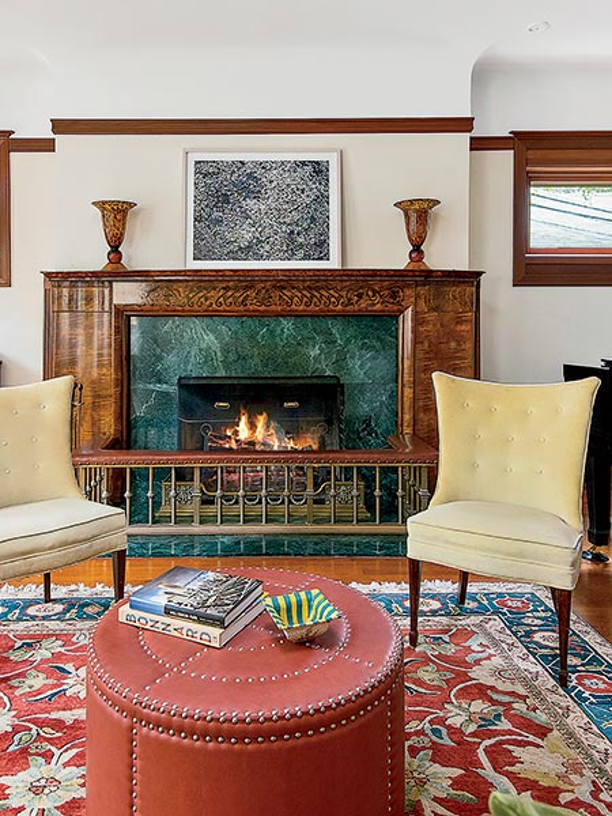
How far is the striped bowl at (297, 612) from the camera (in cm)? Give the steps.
Edge pixels: (266, 612), (340, 612)
Real size ≈ 17.8 cm
Size in pixels = 340 - 266 = 74 px
Focal length ≈ 730 px
Depth = focal length × real size / size in pixels = 730 × 17.8 / 74 = 175.6 cm
